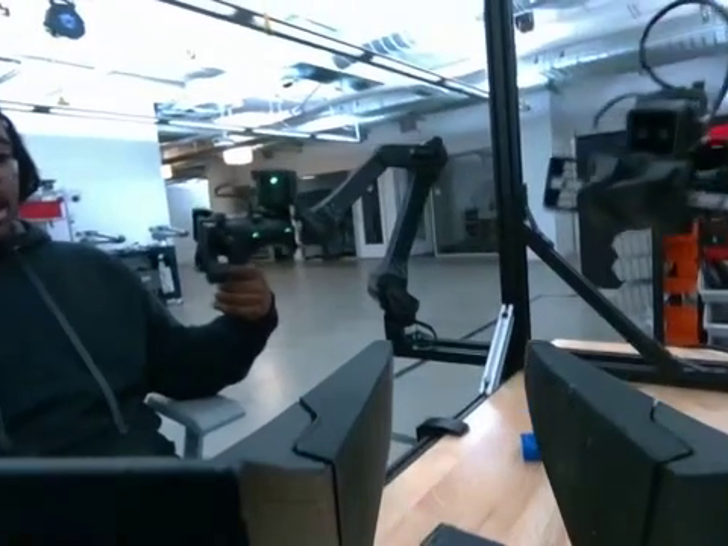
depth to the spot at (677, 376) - 62.8 centimeters.
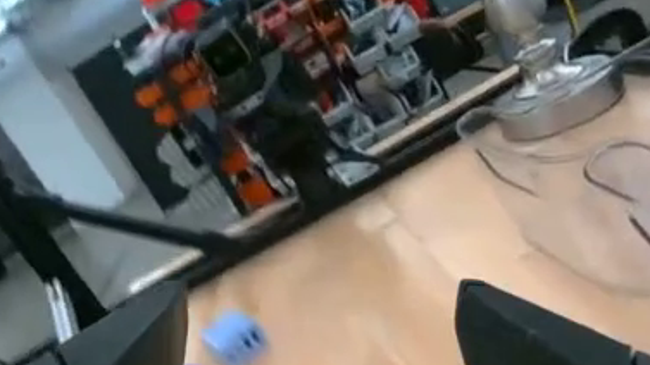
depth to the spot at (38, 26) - 420.4 centimeters.
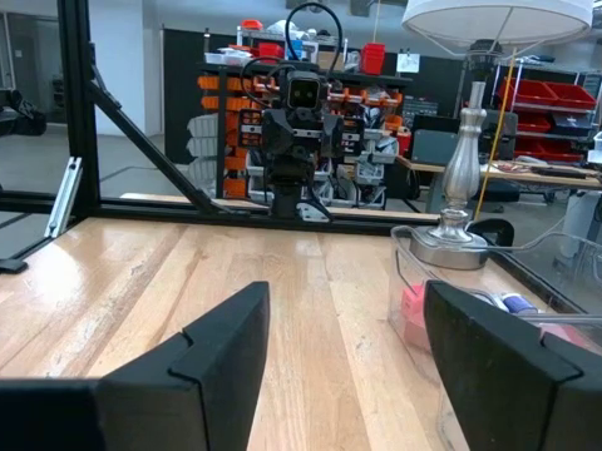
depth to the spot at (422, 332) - 42.2 centimeters.
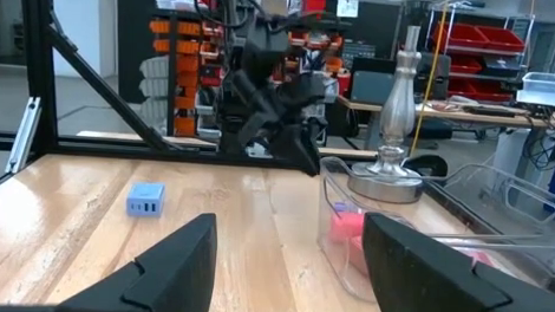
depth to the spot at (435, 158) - 80.8 centimeters.
